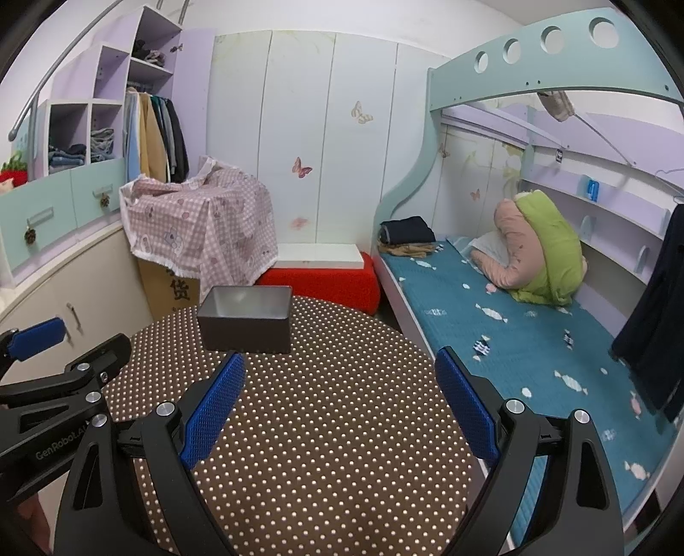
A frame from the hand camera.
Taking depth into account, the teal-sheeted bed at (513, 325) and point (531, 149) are 1.5 metres apart.
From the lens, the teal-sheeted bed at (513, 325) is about 1.0 metres away.
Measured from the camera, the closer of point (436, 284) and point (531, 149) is point (436, 284).
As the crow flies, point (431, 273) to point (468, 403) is 1.4 metres.
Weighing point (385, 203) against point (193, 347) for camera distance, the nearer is point (193, 347).
